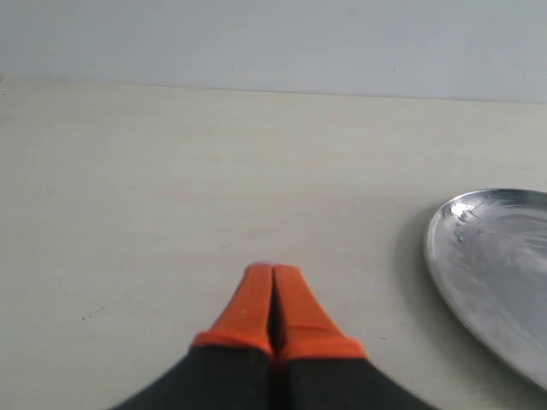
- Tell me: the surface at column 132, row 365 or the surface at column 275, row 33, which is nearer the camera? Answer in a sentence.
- Between the surface at column 132, row 365 and the surface at column 275, row 33, the one more in the foreground is the surface at column 132, row 365.
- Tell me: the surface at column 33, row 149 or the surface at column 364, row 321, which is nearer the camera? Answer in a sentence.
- Between the surface at column 33, row 149 and the surface at column 364, row 321, the one more in the foreground is the surface at column 364, row 321.
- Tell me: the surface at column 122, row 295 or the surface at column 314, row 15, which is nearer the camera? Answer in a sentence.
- Between the surface at column 122, row 295 and the surface at column 314, row 15, the one more in the foreground is the surface at column 122, row 295.
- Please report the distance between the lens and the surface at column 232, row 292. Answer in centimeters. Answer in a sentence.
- The surface at column 232, row 292 lies at roughly 33.3 centimeters from the camera.
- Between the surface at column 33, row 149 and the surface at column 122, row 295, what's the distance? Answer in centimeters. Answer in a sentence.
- The segment joining the surface at column 33, row 149 and the surface at column 122, row 295 has a length of 25.3 centimeters.
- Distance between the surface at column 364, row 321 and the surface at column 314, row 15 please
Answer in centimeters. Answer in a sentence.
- The distance of the surface at column 364, row 321 from the surface at column 314, row 15 is about 44.0 centimeters.
